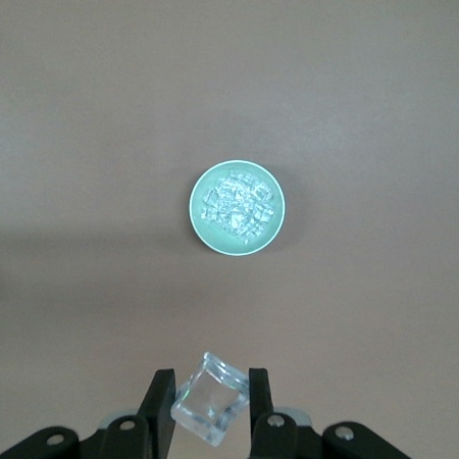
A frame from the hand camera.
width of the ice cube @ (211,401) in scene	0.025 m
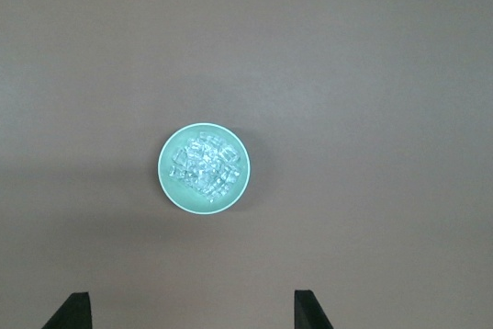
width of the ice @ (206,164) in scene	0.096 m
